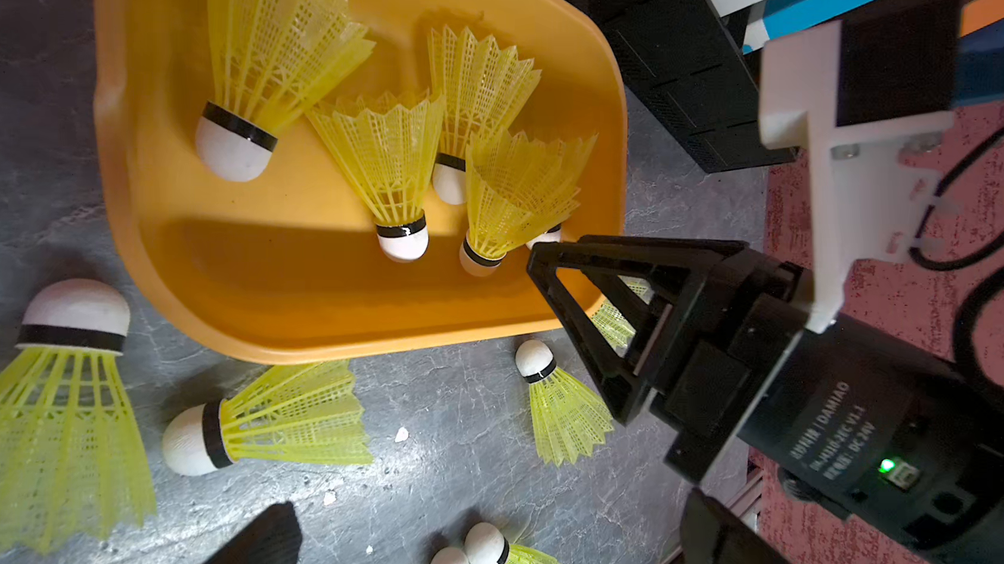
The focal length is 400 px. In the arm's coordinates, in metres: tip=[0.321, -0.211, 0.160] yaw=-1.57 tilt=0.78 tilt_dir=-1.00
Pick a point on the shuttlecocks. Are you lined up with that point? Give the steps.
Shuttlecocks: at (270, 415)
Where the gripper would land if it went straight down: (350, 411)
Error right in the image ≈ -0.025 m
Error up in the image ≈ -0.002 m
Image right, in the arm's axes = (cos(yaw), sin(yaw)) = (cos(-1.57), sin(-1.57)) = (0.001, -1.000)
Image up, in the arm's axes = (-sin(yaw), cos(yaw)) = (1.000, 0.001)
Move = error right × image right + error up × image up = -0.025 × (0.001, -1.000) + (-0.002) × (1.000, 0.001) = (-0.002, 0.025) m
Target = tip + move = (0.321, -0.211) + (-0.002, 0.025) = (0.319, -0.186) m
Length of the move = √((-0.002)² + 0.025²) = 0.025 m
Lined up (within 0.02 m)? 0.025 ≥ 0.02, so no
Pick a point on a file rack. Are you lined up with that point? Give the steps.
File rack: at (686, 80)
Where the gripper would land if it went straight down: (350, 411)
Error right in the image ≈ 0.290 m
Error up in the image ≈ 0.198 m
Image right, in the arm's axes = (cos(yaw), sin(yaw)) = (cos(-1.57), sin(-1.57)) = (0.001, -1.000)
Image up, in the arm's axes = (-sin(yaw), cos(yaw)) = (1.000, 0.001)
Move = error right × image right + error up × image up = 0.290 × (0.001, -1.000) + 0.198 × (1.000, 0.001) = (0.198, -0.290) m
Target = tip + move = (0.321, -0.211) + (0.198, -0.290) = (0.519, -0.501) m
Length of the move = √(0.198² + (-0.290)²) = 0.351 m
Lined up (within 0.02 m)? 0.351 ≥ 0.02, so no
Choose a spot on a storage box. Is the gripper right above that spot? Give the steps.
Storage box: at (129, 198)
Where the gripper would land if it went straight down: (350, 411)
Error right in the image ≈ -0.063 m
Error up in the image ≈ 0.074 m
Image right, in the arm's axes = (cos(yaw), sin(yaw)) = (cos(-1.57), sin(-1.57)) = (0.001, -1.000)
Image up, in the arm's axes = (-sin(yaw), cos(yaw)) = (1.000, 0.001)
Move = error right × image right + error up × image up = -0.063 × (0.001, -1.000) + 0.074 × (1.000, 0.001) = (0.074, 0.063) m
Target = tip + move = (0.321, -0.211) + (0.074, 0.063) = (0.395, -0.148) m
Length of the move = √(0.074² + 0.063²) = 0.097 m
Lined up (within 0.02 m)? 0.097 ≥ 0.02, so no
